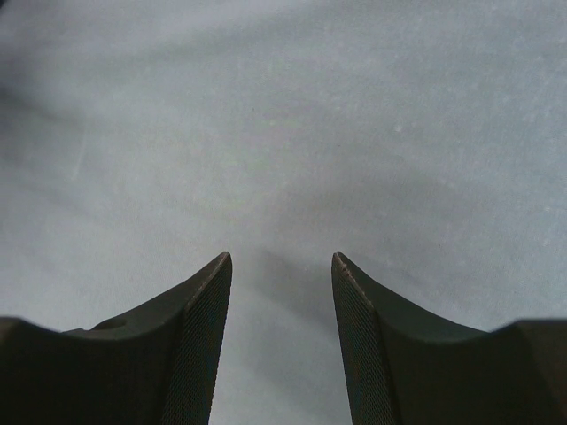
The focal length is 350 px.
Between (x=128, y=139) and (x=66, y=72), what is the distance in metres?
0.07

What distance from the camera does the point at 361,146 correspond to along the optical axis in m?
0.17

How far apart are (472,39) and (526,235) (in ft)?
0.29

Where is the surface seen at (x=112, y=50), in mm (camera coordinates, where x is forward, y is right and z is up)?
(224, -112, 108)

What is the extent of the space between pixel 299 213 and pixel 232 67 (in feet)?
0.29

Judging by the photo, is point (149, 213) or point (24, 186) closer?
point (149, 213)

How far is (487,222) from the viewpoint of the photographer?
15.0 cm

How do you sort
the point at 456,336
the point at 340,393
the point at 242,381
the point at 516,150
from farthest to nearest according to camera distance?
the point at 242,381 > the point at 340,393 > the point at 516,150 > the point at 456,336

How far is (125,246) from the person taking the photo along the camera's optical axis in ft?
0.74

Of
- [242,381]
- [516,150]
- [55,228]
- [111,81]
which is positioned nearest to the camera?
[516,150]

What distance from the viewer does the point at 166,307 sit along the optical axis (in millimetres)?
87

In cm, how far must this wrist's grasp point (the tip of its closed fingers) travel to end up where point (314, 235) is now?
3.5

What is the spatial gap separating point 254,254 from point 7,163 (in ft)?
0.73

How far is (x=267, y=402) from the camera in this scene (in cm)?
19.5

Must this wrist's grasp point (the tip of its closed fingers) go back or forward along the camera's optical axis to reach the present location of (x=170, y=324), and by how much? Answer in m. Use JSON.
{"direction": "back", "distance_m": 0.074}

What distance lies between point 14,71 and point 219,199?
0.668ft

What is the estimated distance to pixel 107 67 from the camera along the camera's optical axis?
225 mm

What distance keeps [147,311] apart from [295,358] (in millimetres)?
121

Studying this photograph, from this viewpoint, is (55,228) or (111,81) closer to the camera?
(111,81)

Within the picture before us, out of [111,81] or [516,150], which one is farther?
[111,81]

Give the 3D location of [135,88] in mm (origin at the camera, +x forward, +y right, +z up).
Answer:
(218, -94, 81)

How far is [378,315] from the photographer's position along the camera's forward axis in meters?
0.08

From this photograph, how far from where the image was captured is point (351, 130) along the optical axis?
0.556 feet

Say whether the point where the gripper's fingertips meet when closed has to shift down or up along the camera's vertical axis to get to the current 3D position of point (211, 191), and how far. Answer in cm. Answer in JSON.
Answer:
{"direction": "up", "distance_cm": 3.3}

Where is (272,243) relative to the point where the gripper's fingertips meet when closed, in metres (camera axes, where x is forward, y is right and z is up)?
(0.039, -0.005, 0.005)

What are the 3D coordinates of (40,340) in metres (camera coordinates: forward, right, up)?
(0.039, -0.027, -0.014)

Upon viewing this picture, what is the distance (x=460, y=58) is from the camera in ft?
0.49
